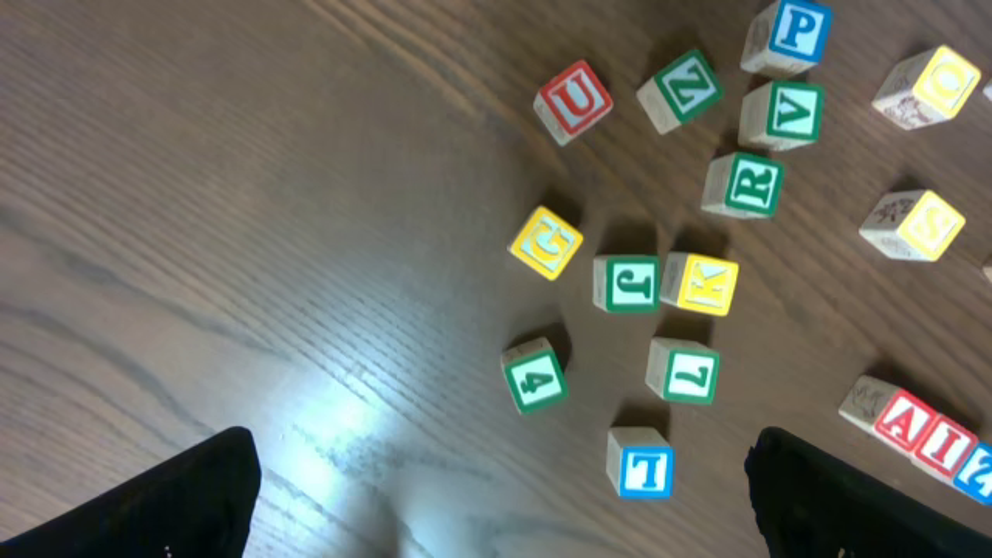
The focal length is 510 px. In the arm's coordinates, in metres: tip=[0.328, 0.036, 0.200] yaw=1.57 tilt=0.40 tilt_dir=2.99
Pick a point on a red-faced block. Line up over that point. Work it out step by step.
Red-faced block: at (574, 101)
Spot straight below the gripper: (475, 314)
Error right in the image ≈ 0.051 m
Error up in the image ≈ 0.117 m
Image right, in the arm's axes = (cos(yaw), sin(yaw)) = (cos(1.57), sin(1.57)) = (0.001, 1.000)
Image up, in the arm's axes = (-sin(yaw), cos(yaw)) = (-1.000, 0.001)
Move = error right × image right + error up × image up = 0.051 × (0.001, 1.000) + 0.117 × (-1.000, 0.001) = (-0.117, 0.051) m
Goal = tip + move = (0.328, 0.036) + (-0.117, 0.051) = (0.211, 0.087) m
Distance to move = √((-0.117)² + 0.051²) = 0.128 m
Lined up before moving (within 0.02 m)? 0.128 ≥ 0.02, so no
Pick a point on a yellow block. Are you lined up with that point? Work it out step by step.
Yellow block: at (707, 279)
Spot straight below the gripper: (475, 314)
Error right in the image ≈ 0.126 m
Error up in the image ≈ 0.023 m
Image right, in the arm's axes = (cos(yaw), sin(yaw)) = (cos(1.57), sin(1.57)) = (0.001, 1.000)
Image up, in the arm's axes = (-sin(yaw), cos(yaw)) = (-1.000, 0.001)
Move = error right × image right + error up × image up = 0.126 × (0.001, 1.000) + 0.023 × (-1.000, 0.001) = (-0.023, 0.126) m
Goal = tip + move = (0.328, 0.036) + (-0.023, 0.126) = (0.305, 0.162) m
Distance to move = √((-0.023)² + 0.126²) = 0.128 m
Lined up (within 0.02 m)? 0.128 ≥ 0.02, so no
